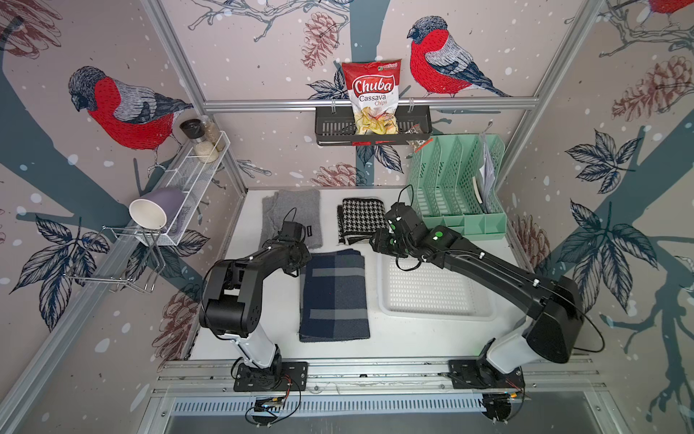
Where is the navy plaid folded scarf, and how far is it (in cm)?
(334, 309), 85.7 cm
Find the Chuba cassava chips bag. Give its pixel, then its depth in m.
(376, 109), 0.866 m
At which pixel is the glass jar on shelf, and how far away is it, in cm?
(211, 132), 86.5 cm
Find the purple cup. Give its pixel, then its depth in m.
(153, 210), 0.621 m
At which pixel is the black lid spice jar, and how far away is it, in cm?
(195, 129), 79.3 cm
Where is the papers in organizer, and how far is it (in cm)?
(483, 184), 94.2 cm
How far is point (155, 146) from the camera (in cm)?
76.7
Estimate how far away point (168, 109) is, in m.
0.816
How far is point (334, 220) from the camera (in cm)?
111.4
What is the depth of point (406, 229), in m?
0.605
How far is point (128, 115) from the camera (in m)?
0.678
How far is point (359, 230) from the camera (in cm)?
102.9
